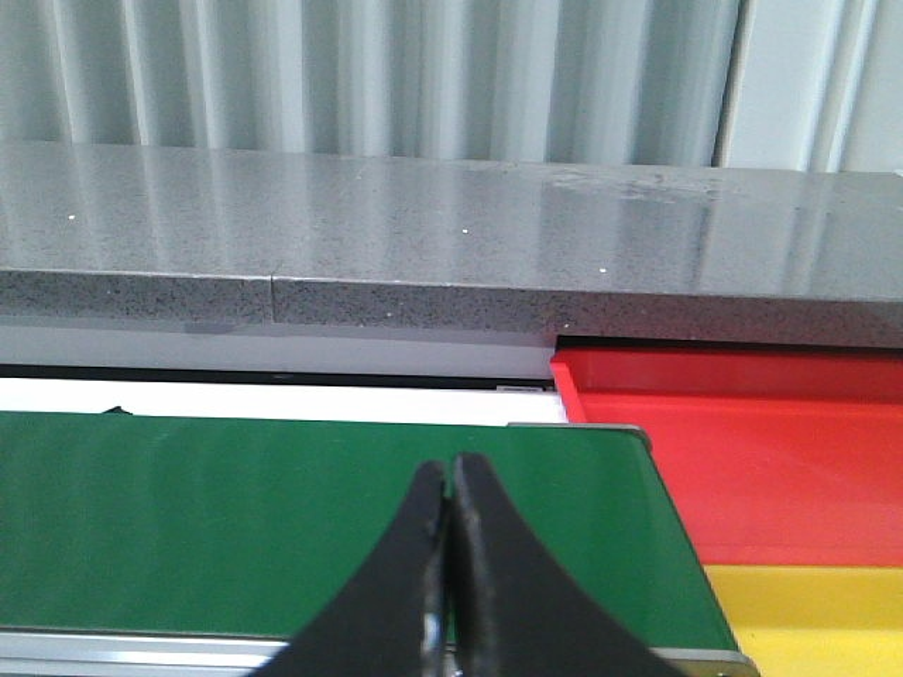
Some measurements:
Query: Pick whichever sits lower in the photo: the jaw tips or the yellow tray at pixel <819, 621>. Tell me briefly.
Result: In the photo, the yellow tray at pixel <819, 621> appears lower than the jaw tips.
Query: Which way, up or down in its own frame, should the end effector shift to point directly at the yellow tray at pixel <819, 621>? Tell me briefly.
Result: Shift down.
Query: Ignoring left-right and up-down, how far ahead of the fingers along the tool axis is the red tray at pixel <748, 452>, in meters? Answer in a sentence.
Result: The along-axis distance from the fingertips to the red tray at pixel <748, 452> works out to 0.330 m.
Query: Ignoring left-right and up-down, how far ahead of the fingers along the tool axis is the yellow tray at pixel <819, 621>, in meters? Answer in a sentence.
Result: The along-axis distance from the fingertips to the yellow tray at pixel <819, 621> works out to 0.172 m.
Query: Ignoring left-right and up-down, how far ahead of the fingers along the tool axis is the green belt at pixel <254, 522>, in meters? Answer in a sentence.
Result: The along-axis distance from the fingertips to the green belt at pixel <254, 522> works out to 0.156 m.
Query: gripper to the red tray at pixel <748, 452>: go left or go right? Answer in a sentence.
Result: Measured against the claw, the red tray at pixel <748, 452> lies right.
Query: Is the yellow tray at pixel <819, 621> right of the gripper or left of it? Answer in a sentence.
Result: Horizontally, the yellow tray at pixel <819, 621> is offset from the gripper to the right.
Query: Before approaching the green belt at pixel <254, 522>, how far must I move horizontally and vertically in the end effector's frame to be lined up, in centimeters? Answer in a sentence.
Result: Move the gripper 8.8 cm to the left and 11.8 cm down.
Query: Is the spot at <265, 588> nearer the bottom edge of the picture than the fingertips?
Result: Yes.
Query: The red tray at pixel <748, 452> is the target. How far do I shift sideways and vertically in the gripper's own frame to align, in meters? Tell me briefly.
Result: You'd move 0.205 m to the right and 0.186 m down.
